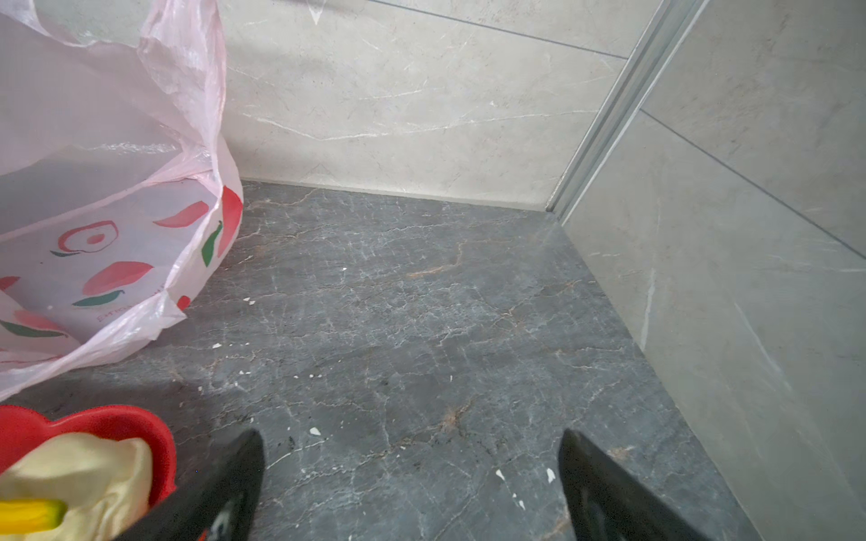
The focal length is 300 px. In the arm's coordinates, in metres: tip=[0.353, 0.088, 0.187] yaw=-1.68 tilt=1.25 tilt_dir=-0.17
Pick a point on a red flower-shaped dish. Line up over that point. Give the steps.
Red flower-shaped dish: pixel (115, 423)
Spot straight below the gripper: (366, 528)
Gap right in the picture: about -0.172 m
Gap up in the picture: about 0.044 m
Picture right, in the arm's axes = (cos(yaw), sin(yaw)) = (cos(-1.68), sin(-1.68)) = (-0.109, -0.994)
Picture up, in the arm's axes = (-sin(yaw), cos(yaw)) = (0.994, -0.109)
Move = gap right * picture right + gap up * picture up = -0.172 * (-0.109, -0.994) + 0.044 * (0.994, -0.109) = (0.062, 0.166) m
New position = tip + move = (0.353, 0.088) + (0.062, 0.166) = (0.415, 0.254) m
Distance to move = sqrt(0.062^2 + 0.166^2) = 0.177 m
Lined up already (within 0.02 m)? 0.177 >= 0.02, so no
